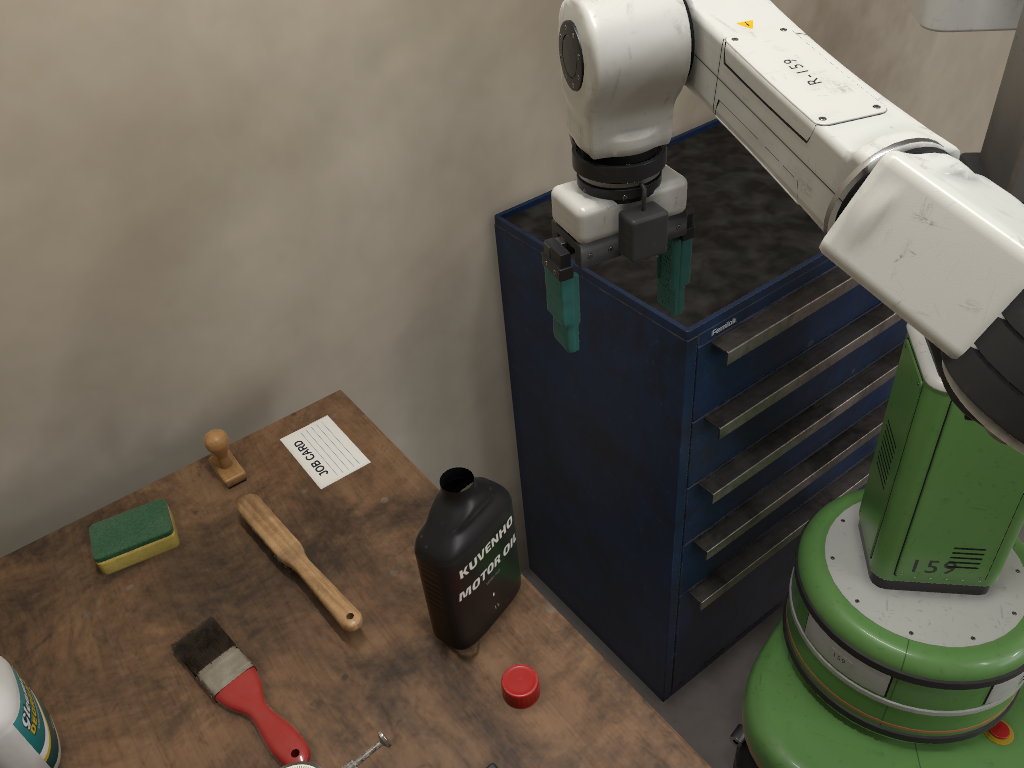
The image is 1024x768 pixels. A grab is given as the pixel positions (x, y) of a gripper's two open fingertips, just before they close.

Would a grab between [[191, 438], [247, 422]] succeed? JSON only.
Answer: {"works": false, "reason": "misses"}

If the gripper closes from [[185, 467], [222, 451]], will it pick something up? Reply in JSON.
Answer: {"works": false, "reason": "finger_hits_object"}

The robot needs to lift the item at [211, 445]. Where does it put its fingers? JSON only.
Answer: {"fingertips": [[201, 459], [237, 441]]}

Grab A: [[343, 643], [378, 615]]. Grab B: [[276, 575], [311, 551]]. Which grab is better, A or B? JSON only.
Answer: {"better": "B", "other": "off_balance"}

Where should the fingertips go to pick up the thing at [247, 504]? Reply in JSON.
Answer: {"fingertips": [[282, 582], [317, 559]]}

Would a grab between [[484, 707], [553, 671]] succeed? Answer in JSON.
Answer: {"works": true}

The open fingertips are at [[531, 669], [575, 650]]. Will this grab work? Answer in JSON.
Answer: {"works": false, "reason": "finger_hits_object"}

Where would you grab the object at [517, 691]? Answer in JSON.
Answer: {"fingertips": [[492, 694], [549, 685]]}

